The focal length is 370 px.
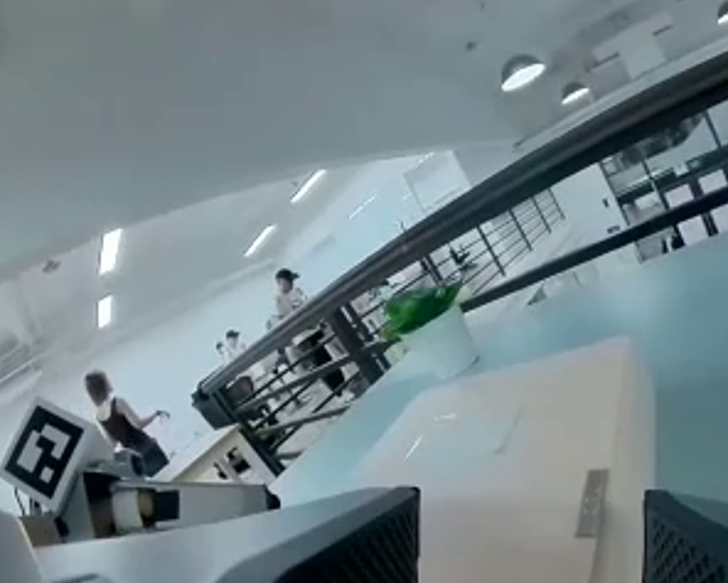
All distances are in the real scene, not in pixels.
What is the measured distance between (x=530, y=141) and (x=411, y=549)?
6.815m

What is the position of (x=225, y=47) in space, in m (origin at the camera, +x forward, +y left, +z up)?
(2.677, 1.151, 1.756)

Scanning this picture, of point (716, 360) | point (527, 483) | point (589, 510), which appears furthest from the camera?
point (716, 360)

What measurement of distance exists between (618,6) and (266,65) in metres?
4.168

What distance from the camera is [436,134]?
4415 millimetres

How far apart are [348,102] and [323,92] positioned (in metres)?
0.289

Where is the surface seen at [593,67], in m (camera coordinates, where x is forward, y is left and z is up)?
(4.272, -3.032, 3.432)

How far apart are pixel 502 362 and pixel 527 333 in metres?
0.077

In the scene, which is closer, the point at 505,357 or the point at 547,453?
the point at 547,453

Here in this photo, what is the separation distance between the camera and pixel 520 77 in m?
3.248

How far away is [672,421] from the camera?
0.576 feet

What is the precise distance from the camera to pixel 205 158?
8.713ft

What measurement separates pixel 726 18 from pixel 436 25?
3960mm

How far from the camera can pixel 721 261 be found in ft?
0.993

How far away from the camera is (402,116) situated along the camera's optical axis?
3.969 meters

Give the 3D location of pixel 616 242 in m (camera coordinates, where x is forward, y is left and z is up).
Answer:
(0.592, -0.468, 0.104)

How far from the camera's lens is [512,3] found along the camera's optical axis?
10.699 feet

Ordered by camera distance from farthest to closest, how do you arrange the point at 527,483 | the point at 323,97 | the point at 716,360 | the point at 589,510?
the point at 323,97
the point at 716,360
the point at 527,483
the point at 589,510

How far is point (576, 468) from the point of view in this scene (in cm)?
14.4

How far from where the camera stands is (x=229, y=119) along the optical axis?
2.769 meters

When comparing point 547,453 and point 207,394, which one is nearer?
point 547,453

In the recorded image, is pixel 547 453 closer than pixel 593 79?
Yes

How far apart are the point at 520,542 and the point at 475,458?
0.278 feet
